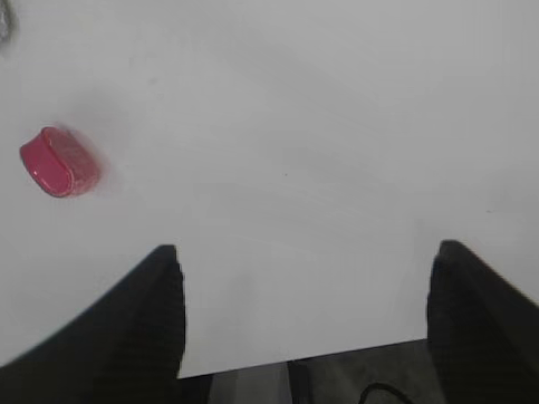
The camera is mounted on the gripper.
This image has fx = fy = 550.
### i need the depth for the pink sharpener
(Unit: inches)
Roughly 11.3 inches

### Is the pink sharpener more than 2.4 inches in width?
No

